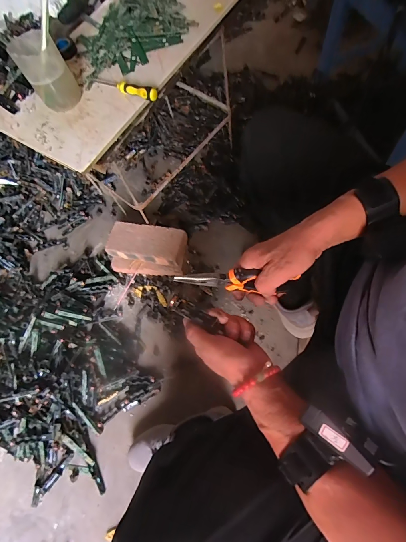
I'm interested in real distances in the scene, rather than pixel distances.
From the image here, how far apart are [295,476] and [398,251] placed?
0.250m

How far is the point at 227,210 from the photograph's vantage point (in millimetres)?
926

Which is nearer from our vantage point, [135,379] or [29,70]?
[29,70]

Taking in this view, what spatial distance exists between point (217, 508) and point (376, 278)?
27.5 centimetres

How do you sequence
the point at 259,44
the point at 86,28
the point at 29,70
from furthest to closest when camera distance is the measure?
the point at 259,44 → the point at 86,28 → the point at 29,70

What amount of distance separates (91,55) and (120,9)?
12.8 centimetres

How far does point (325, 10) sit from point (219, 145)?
0.619 metres

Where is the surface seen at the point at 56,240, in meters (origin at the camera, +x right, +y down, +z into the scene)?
(-0.474, -0.097, 0.980)

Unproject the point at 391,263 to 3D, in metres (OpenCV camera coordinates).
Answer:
(0.202, -0.008, 0.326)

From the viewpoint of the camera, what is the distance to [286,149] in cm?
46.3

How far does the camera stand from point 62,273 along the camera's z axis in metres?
0.907

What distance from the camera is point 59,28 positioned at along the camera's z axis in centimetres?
69.2

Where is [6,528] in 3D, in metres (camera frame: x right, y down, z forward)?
(-0.444, 0.583, 0.689)

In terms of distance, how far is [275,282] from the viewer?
0.352 m

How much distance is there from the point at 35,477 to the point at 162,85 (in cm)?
90.8

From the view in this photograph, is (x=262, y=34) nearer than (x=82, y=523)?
No

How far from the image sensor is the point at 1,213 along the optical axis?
39.45 inches

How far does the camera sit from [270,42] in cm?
108.8

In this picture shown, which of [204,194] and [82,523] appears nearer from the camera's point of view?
[82,523]

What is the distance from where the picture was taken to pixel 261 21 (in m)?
1.079

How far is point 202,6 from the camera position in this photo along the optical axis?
2.129 ft

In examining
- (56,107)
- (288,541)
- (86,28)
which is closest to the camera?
(288,541)

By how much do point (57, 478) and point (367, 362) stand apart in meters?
0.758
